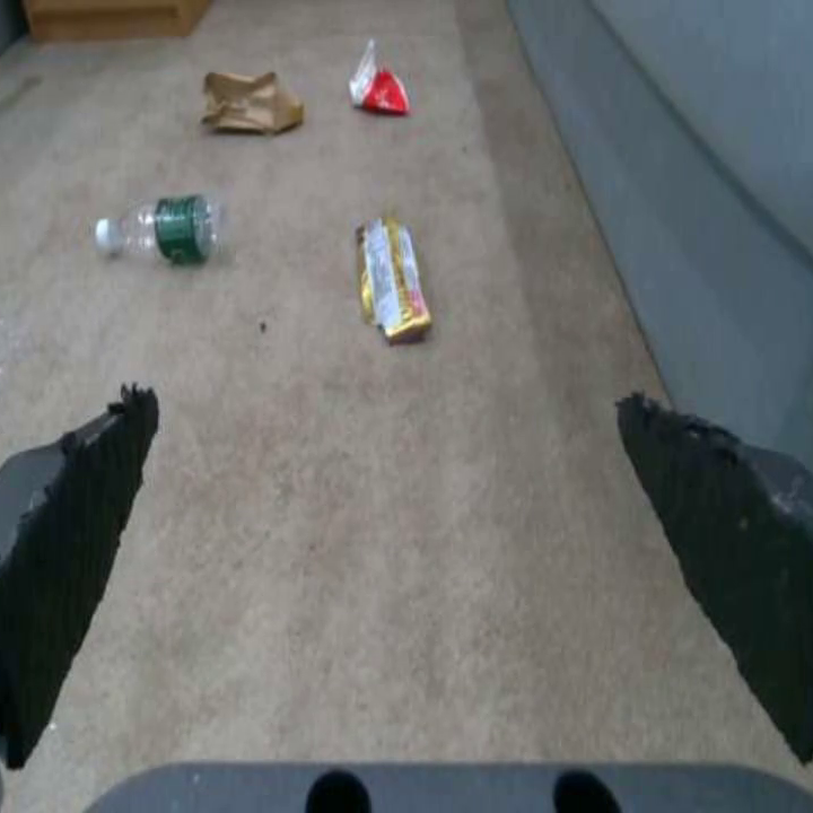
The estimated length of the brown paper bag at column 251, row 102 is 6.7 inches.
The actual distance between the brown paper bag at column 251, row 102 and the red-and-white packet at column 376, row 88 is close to 9.1 inches.
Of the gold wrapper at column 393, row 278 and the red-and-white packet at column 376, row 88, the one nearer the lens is the gold wrapper.
